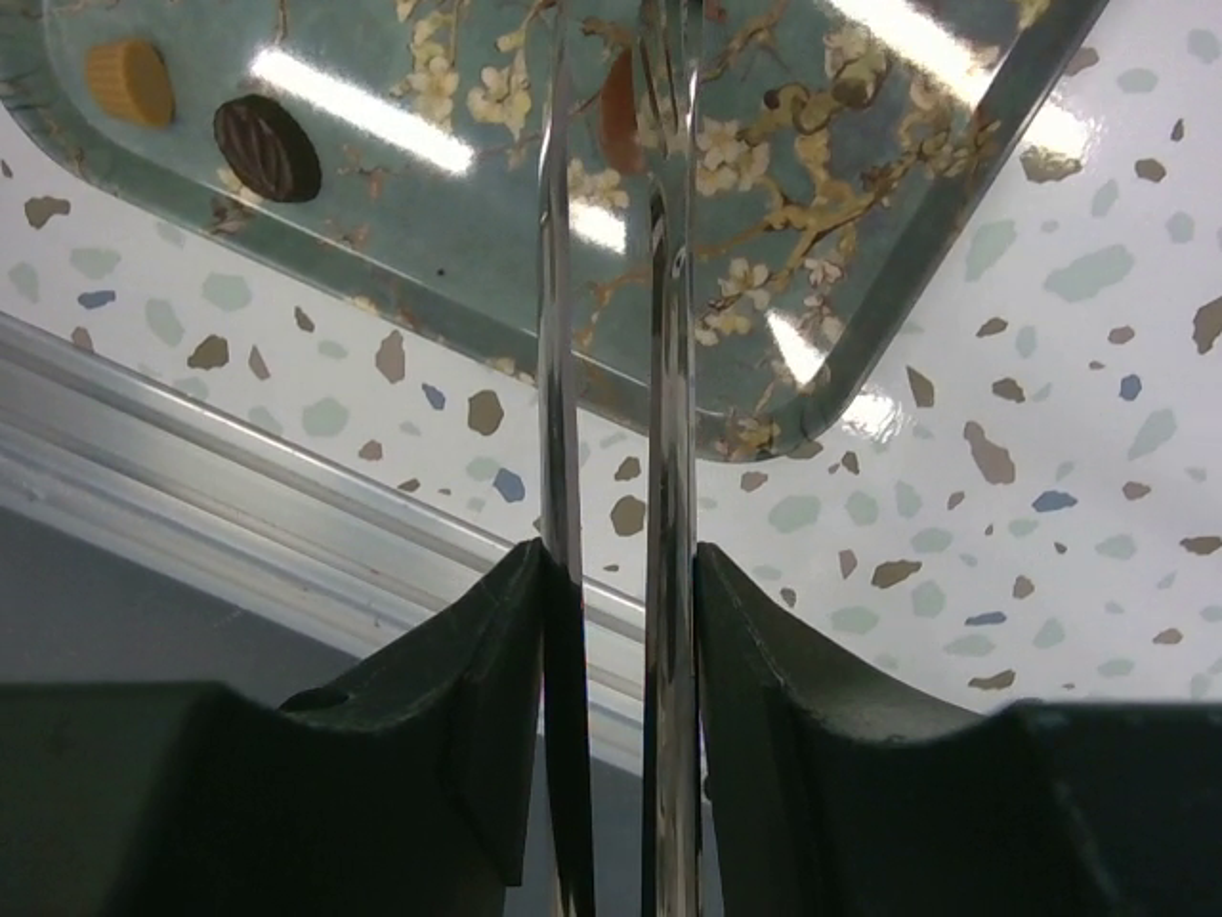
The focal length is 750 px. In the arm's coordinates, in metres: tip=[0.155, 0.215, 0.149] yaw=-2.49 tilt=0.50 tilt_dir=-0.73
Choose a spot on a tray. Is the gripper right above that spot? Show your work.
Tray: at (860, 123)
Going straight down, the gripper lands at: (660, 375)
Offset right in the image ≈ 0.061 m
Offset up in the image ≈ 0.085 m
Image right, in the arm's axes = (cos(yaw), sin(yaw)) = (cos(-2.49), sin(-2.49)) = (-0.795, -0.606)
Image up, in the arm's axes = (-sin(yaw), cos(yaw)) = (0.606, -0.795)
Move = offset right × image right + offset up × image up = 0.061 × (-0.795, -0.606) + 0.085 × (0.606, -0.795) = (0.003, -0.105) m
Target = tip + move = (0.155, 0.215) + (0.003, -0.105) = (0.158, 0.110) m
Length of the move = √(0.003² + (-0.105)²) = 0.105 m
Lined up (within 0.02 m)? 0.105 ≥ 0.02, so no
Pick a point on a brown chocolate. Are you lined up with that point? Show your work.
Brown chocolate: at (264, 144)
Going straight down, the gripper lands at: (660, 375)
Offset right in the image ≈ -0.128 m
Offset up in the image ≈ 0.078 m
Image right, in the arm's axes = (cos(yaw), sin(yaw)) = (cos(-2.49), sin(-2.49)) = (-0.795, -0.606)
Image up, in the arm's axes = (-sin(yaw), cos(yaw)) = (0.606, -0.795)
Move = offset right × image right + offset up × image up = -0.128 × (-0.795, -0.606) + 0.078 × (0.606, -0.795) = (0.149, 0.016) m
Target = tip + move = (0.155, 0.215) + (0.149, 0.016) = (0.304, 0.231) m
Length of the move = √(0.149² + 0.016²) = 0.150 m
Lined up (within 0.02 m)? 0.150 ≥ 0.02, so no
